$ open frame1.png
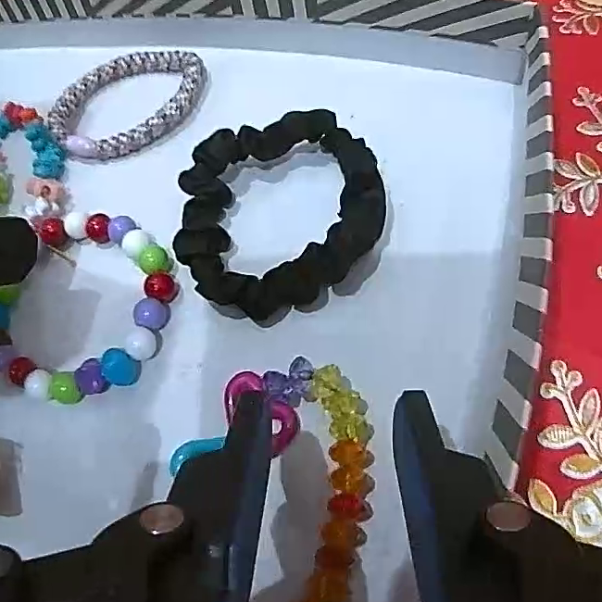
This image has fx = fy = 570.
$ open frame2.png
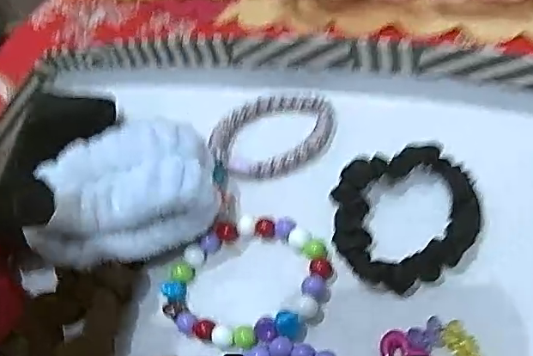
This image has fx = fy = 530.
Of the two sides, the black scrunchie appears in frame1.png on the left.
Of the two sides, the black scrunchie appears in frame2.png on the right.
